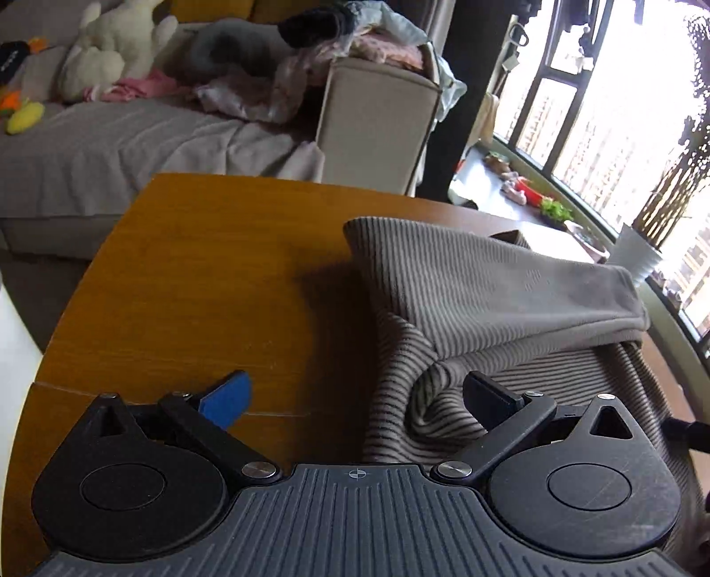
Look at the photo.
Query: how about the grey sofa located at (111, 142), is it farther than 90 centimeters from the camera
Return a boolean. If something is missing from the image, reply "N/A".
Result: false
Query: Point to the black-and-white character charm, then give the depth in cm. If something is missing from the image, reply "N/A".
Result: N/A
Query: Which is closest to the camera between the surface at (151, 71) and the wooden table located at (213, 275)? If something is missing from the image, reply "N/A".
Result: the wooden table located at (213, 275)
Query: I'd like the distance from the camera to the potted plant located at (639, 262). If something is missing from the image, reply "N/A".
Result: approx. 127.1 centimeters
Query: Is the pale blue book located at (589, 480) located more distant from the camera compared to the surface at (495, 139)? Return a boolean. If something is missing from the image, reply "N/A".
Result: N/A
